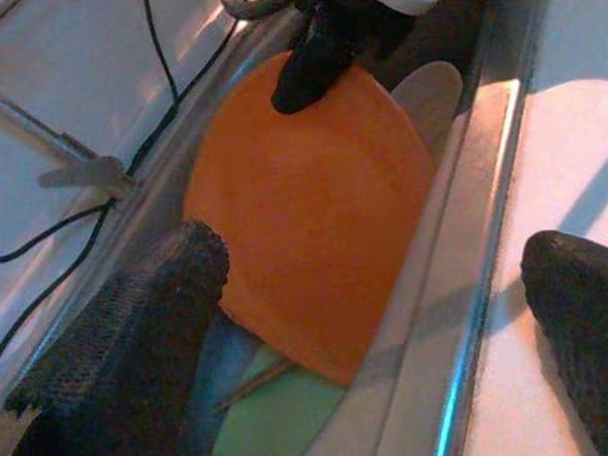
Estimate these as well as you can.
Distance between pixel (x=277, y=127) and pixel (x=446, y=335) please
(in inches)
9.3
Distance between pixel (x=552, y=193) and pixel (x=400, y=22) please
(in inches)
6.1
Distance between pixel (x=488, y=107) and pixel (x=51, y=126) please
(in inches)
19.0
